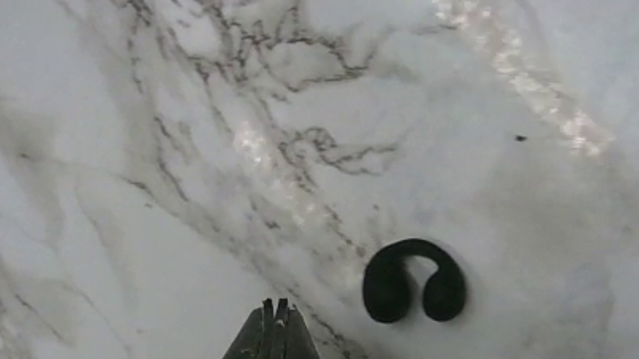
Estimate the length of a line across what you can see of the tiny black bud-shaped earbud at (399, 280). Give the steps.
Real size ≈ 2.7 cm
Edge pixels: (362, 283), (464, 277)
Apparent size = √((464 − 362)² + (283 − 277)²) = 102 px
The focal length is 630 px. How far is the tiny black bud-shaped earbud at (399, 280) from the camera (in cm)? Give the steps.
Distance from the camera = focal length × real size / apparent size = 630 × 2.7 / 102 = 16.7 cm
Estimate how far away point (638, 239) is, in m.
0.150
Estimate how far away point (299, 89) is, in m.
0.183
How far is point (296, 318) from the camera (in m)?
0.143
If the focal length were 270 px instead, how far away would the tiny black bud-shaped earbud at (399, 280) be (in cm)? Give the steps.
Distance from the camera = focal length × real size / apparent size = 270 × 2.7 / 102 = 7.1 cm
